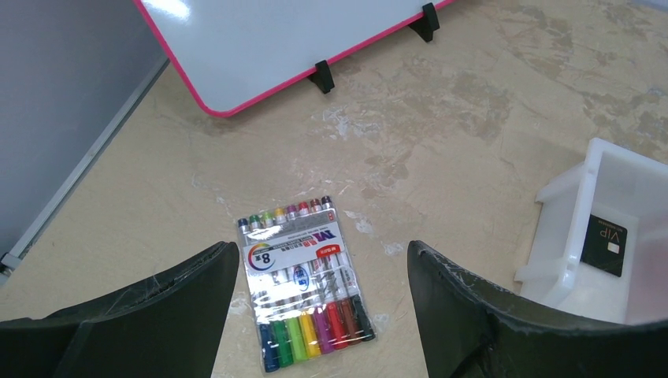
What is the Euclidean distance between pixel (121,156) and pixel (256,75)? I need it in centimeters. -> about 16.9 centimeters
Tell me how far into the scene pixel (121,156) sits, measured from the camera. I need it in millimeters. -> about 360 millimeters
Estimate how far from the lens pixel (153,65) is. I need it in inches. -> about 16.7 inches
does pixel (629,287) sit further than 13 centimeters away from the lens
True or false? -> true
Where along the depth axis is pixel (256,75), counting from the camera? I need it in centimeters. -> about 35.4 centimeters
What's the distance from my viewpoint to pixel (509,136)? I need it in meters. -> about 0.384 meters
